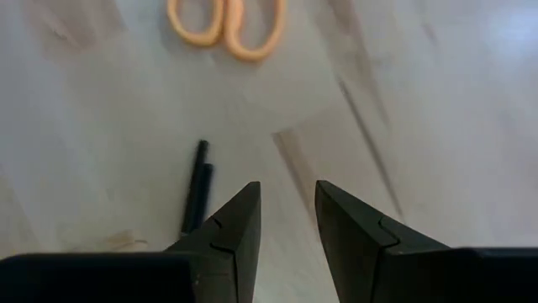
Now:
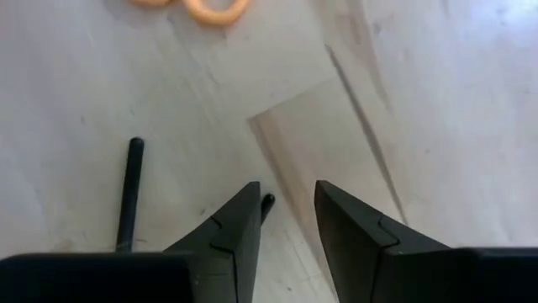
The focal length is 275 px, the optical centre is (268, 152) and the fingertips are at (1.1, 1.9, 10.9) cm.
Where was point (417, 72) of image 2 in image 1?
[413, 98]
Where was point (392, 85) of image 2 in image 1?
[392, 108]
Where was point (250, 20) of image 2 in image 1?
[276, 57]
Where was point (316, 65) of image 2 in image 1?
[327, 91]
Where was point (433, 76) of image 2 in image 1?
[427, 101]
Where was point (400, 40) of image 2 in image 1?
[398, 74]
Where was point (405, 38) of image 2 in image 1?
[402, 71]
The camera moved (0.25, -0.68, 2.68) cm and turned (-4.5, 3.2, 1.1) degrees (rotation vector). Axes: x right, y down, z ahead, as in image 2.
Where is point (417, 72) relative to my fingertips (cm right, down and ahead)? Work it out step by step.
Same point in image 1: (413, 98)
Lens distortion: small
Without the rotation = (413, 98) rotated by (4.5, -3.2, -1.1) degrees = (395, 74)
Parallax in x = 395 - 417 = -22 px
Pixels from centre = 395 - 268 = 127 px
Depth = (focal length * move right - pixels from centre * move ahead) / parallax = (275 * 0.25 - 127 * 2.68) / (-22) = (68.75 - 340.36) / (-22) = -271.61 / (-22) = 12.3 cm
Right of the camera = (x - centre x) * depth / focal length = (417 - 268) * 12.3 / 275 = 6.7 cm
Down from the camera = (y - centre y) * depth / focal length = (72 - 152) * 12.3 / 275 = -3.6 cm
From the fingertips = (right, down, depth) - fingertips = (6.7, -3.6, 12.3) - (1.1, 1.9, 10.9) = (5.6, -5.5, 1.4) cm
If I closed now, would that point be between the fingertips? no
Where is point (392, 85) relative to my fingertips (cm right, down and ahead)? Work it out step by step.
Same point in image 1: (392, 108)
Lens distortion: small
Without the rotation = (392, 108) rotated by (4.5, -3.2, -1.1) degrees = (375, 85)
Parallax in x = 375 - 392 = -17 px
Pixels from centre = 375 - 268 = 107 px
Depth = (focal length * move right - pixels from centre * move ahead) / parallax = (275 * 0.25 - 107 * 2.68) / (-17) = (68.75 - 286.76) / (-17) = -218.01 / (-17) = 12.8 cm
Right of the camera = (x - centre x) * depth / focal length = (392 - 268) * 12.8 / 275 = 5.8 cm
Down from the camera = (y - centre y) * depth / focal length = (85 - 152) * 12.8 / 275 = -3.1 cm
From the fingertips = (right, down, depth) - fingertips = (5.8, -3.1, 12.8) - (1.1, 1.9, 10.9) = (4.7, -5.0, 1.9) cm
If I closed now, would that point be between the fingertips? no
